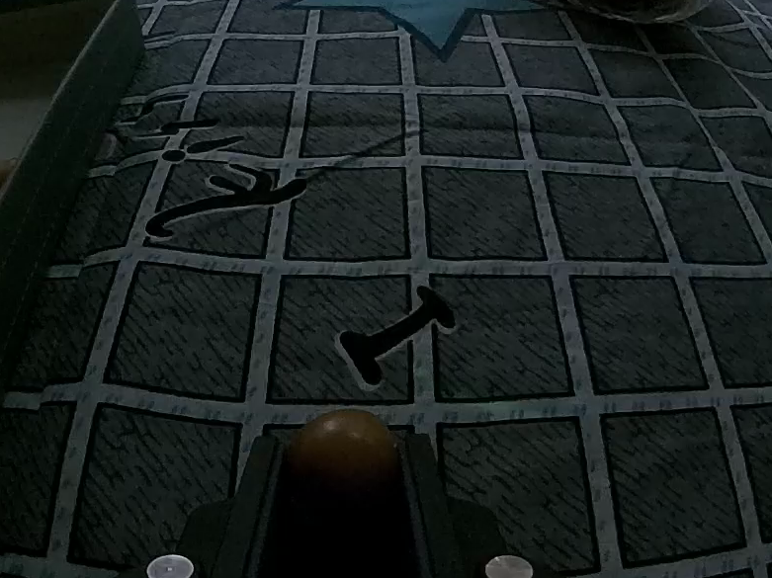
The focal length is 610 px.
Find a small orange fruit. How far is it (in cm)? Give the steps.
Position in the image: (342, 449)
Opposite edges: (285, 457), (398, 457)
Apparent size = 398 − 285 = 113 px
Physical size ≈ 2.1 cm
Distance from the camera = focal length × physical size ÷ apparent size = 610 × 2.1 ÷ 113 = 11.3 cm
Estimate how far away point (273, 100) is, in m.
0.21
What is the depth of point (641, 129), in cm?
20.2
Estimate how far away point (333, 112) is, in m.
0.20
